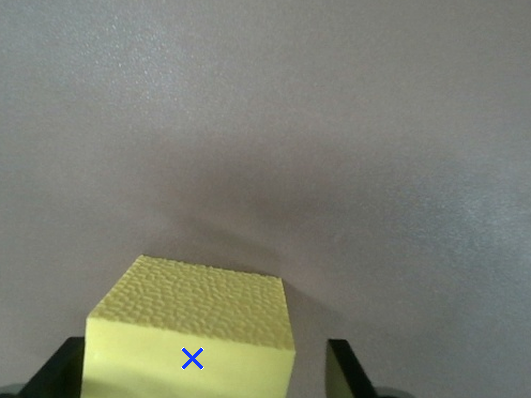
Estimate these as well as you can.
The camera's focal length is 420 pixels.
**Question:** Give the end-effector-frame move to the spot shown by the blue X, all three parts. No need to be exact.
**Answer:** 1 millimeter left, 23 millimeters up and 44 millimeters back from the fingertips.

